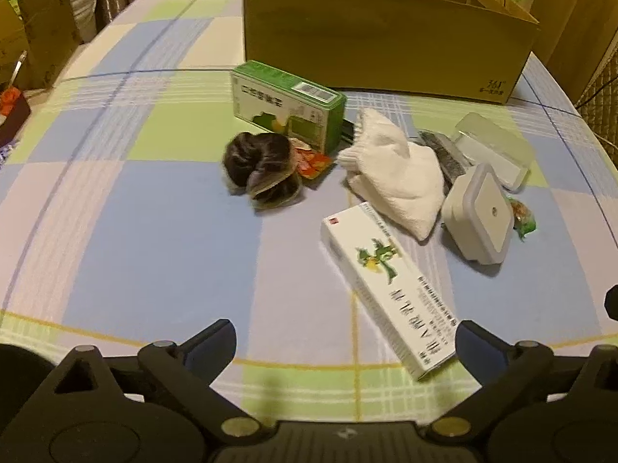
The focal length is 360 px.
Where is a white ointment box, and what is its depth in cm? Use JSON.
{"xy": [405, 307], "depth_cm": 22.3}
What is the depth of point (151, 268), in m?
0.24
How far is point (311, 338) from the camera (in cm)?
23.1
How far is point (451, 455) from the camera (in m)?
0.05
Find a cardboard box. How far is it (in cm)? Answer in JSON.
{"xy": [336, 17], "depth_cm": 31.3}
